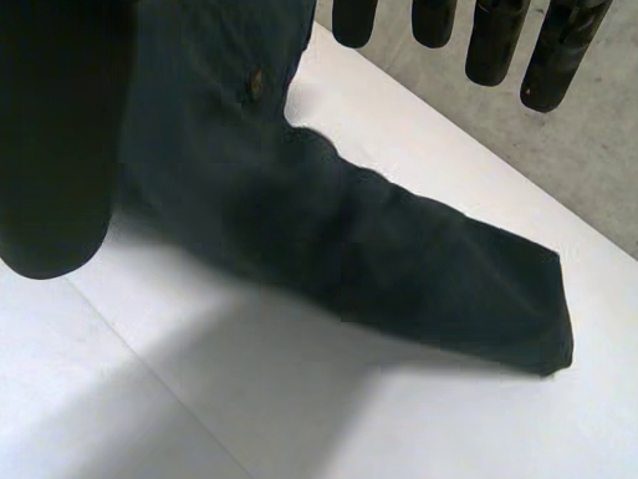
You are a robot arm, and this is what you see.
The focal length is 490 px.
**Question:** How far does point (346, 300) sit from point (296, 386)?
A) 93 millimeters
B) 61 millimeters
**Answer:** B) 61 millimeters

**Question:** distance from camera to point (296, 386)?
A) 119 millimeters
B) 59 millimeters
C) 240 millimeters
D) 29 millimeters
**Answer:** C) 240 millimeters

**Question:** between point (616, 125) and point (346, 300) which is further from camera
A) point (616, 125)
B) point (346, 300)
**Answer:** A) point (616, 125)

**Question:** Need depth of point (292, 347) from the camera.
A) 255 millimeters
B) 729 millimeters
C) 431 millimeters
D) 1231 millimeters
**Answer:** A) 255 millimeters

